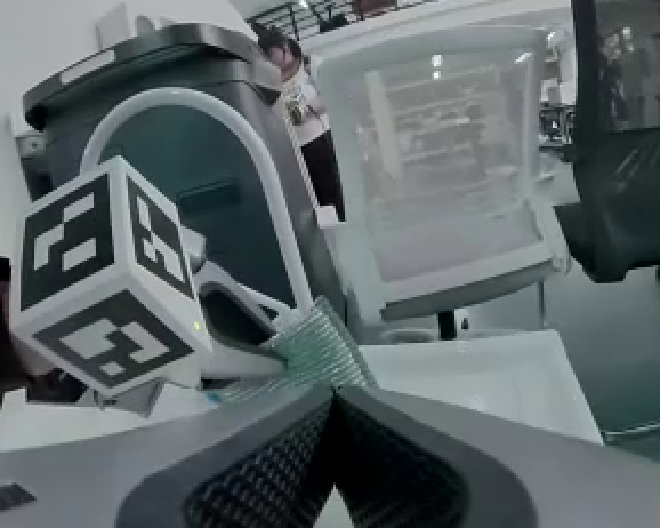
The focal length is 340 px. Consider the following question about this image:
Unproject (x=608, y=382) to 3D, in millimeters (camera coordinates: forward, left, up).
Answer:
(797, -773, -354)

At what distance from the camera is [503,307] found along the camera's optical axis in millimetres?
1146

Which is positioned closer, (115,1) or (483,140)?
(483,140)

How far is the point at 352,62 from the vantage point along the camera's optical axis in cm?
49.9

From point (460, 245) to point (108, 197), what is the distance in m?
0.667

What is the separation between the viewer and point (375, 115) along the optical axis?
22.40 inches

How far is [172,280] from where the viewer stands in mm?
146

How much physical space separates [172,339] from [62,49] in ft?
6.471

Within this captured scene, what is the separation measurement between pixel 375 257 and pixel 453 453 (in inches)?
25.02

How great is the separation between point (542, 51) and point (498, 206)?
33.4 cm

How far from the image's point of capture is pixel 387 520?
85 mm

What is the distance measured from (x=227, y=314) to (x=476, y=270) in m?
0.547

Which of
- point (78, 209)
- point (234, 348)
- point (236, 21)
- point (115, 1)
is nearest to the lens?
point (78, 209)

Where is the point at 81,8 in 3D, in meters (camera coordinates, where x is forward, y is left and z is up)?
(1.306, 1.362, 1.332)

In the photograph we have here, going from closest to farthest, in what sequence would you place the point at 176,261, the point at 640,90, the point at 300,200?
the point at 176,261 < the point at 640,90 < the point at 300,200

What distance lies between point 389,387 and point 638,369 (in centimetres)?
93.3

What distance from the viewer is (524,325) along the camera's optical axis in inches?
42.81

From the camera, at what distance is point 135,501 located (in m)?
0.053

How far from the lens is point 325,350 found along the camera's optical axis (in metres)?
0.266

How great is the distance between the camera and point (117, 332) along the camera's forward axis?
12.8 cm

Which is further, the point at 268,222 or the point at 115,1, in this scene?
the point at 115,1

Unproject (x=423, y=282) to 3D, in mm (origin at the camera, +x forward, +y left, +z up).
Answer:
(673, -186, -39)

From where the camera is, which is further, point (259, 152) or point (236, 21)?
point (236, 21)
